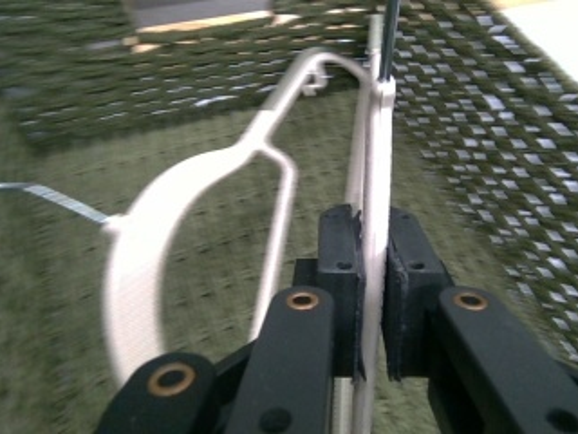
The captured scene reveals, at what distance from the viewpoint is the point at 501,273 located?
0.233 m

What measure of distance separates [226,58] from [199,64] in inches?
0.71

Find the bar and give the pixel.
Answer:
(380, 163)

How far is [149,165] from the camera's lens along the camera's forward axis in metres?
0.263

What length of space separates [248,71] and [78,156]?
4.93 inches

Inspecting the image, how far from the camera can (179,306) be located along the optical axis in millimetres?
215

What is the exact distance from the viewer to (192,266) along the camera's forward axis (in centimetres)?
22.7

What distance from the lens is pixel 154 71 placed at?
0.252m

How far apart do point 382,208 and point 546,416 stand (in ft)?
0.177

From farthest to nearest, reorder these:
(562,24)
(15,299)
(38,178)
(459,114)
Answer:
(562,24), (38,178), (459,114), (15,299)

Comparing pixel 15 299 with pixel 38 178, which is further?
pixel 38 178

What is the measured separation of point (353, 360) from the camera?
81 mm

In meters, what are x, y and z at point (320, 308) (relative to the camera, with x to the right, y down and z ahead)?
(0.006, 0.016, 0.069)

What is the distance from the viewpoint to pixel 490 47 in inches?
7.67

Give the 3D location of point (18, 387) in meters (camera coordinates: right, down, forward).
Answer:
(-0.103, 0.066, 0.159)

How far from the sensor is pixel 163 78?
0.847 ft

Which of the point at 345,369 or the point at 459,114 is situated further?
the point at 459,114

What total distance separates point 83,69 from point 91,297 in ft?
0.427
